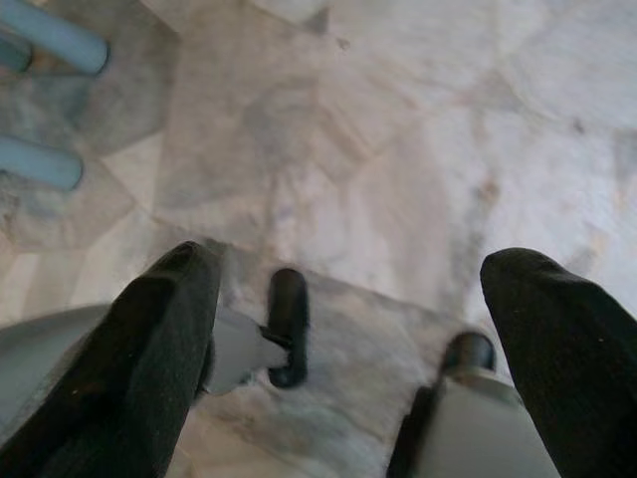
[request] What depth does the camera see point x=285, y=56 at?
[reply] I'd say 74 cm.
[request] What depth does the camera see point x=146, y=311 at?
[reply] I'd say 7 cm.
[request] What depth does the camera see point x=540, y=325 at?
[reply] I'd say 8 cm.
[request] What depth does the camera see point x=138, y=194 at?
[reply] I'd say 85 cm.
